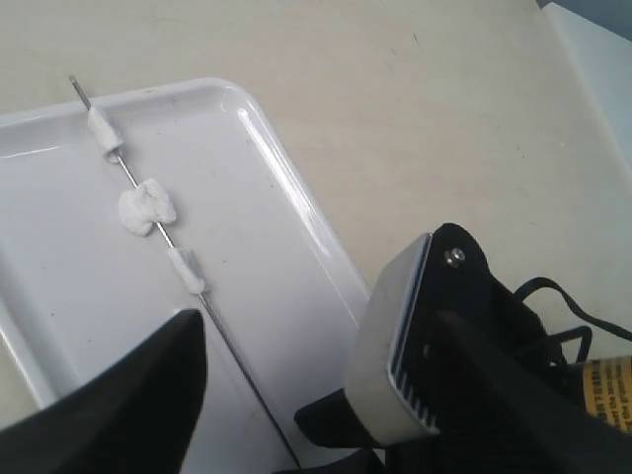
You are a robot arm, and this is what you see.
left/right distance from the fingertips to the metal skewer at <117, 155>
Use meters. Left by 0.108 m
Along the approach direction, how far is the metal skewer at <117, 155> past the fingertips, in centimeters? 15.5 cm
